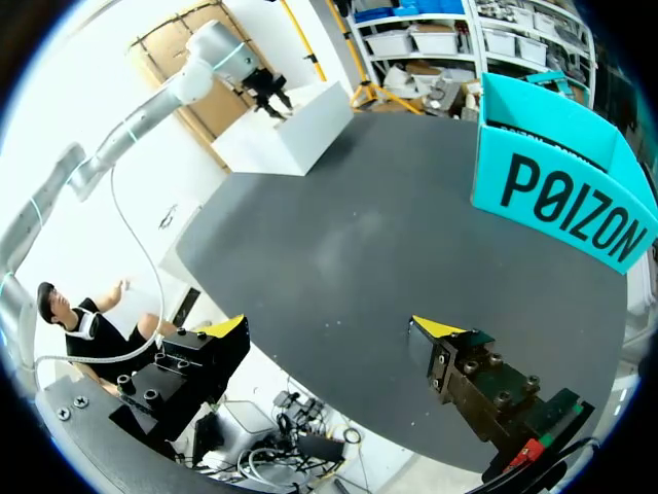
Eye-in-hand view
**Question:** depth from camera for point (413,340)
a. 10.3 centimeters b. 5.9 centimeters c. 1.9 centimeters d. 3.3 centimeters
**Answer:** a.

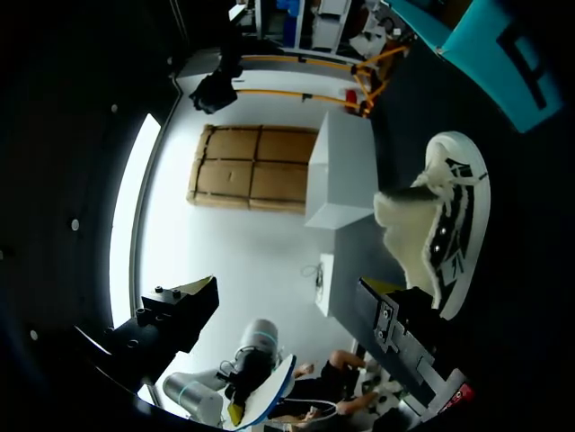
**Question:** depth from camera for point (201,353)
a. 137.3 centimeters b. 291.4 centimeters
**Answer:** a.

